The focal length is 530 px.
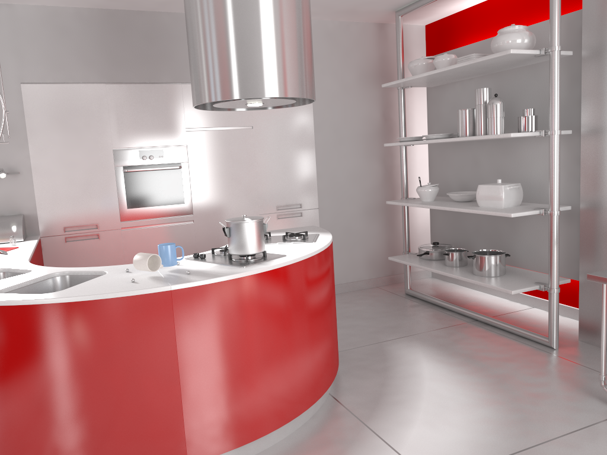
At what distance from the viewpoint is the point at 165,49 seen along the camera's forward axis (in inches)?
170

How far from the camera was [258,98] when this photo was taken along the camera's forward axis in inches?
104

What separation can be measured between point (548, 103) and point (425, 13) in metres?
1.68

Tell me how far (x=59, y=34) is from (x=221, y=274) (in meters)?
2.82

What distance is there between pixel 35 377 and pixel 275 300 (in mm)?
1030

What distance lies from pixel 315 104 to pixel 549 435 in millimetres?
3400

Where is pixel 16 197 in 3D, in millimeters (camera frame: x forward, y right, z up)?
(3994, -2178, 227)

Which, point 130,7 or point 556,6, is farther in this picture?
point 130,7

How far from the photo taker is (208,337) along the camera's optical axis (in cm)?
223

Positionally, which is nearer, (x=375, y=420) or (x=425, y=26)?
(x=375, y=420)

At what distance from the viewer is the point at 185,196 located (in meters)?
4.51

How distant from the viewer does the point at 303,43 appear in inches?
102

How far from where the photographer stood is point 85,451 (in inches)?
83.7

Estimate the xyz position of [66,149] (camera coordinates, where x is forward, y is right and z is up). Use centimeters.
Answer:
(410, -185, 61)

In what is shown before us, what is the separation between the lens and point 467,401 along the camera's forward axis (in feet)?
9.34

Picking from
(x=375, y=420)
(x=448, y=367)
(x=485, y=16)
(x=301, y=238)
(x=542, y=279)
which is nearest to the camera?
(x=375, y=420)

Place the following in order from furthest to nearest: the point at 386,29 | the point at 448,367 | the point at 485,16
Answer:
the point at 386,29
the point at 485,16
the point at 448,367

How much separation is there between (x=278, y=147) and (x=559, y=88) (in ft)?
7.83

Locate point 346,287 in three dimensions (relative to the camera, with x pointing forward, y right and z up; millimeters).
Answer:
(5219, 427, -591)

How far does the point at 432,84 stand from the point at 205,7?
2645 millimetres

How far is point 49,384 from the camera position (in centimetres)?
208

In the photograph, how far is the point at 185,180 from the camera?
4.50 metres

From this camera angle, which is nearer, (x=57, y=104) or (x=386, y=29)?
(x=57, y=104)
